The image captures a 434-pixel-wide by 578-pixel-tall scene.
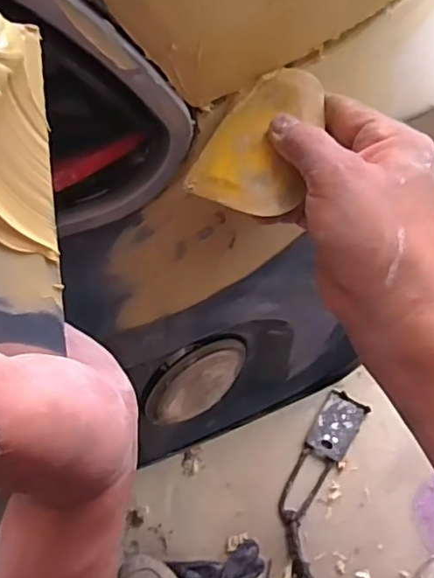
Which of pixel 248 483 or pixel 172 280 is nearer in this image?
pixel 172 280

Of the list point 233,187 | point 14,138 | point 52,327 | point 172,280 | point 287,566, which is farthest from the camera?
point 287,566

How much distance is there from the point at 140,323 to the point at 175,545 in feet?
1.923

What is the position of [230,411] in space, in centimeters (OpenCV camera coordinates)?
(1.4, 13.0, 60.2)

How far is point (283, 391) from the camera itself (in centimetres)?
61.4

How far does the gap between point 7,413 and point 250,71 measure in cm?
24.9

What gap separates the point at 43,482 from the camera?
0.213 m

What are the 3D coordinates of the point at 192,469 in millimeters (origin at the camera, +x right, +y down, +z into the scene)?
(-40, 285, 897)

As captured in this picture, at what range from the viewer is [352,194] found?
268 millimetres

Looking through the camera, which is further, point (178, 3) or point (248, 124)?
point (248, 124)

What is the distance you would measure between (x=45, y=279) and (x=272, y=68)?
208 millimetres

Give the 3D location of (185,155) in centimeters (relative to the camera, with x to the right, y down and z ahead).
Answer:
(-2.0, -8.5, 35.4)

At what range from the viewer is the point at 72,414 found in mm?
213

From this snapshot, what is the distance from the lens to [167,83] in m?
0.311

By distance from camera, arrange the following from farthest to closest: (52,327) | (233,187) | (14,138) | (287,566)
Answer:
(287,566) > (233,187) > (52,327) > (14,138)

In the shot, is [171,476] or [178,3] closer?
[178,3]

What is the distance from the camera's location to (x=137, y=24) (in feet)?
0.905

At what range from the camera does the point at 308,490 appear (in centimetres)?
87.7

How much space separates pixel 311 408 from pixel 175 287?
60.1 centimetres

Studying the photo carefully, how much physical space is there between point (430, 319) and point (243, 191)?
12.2cm

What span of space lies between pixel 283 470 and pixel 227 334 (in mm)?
470

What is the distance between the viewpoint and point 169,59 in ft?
0.981

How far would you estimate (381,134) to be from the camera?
11.69 inches
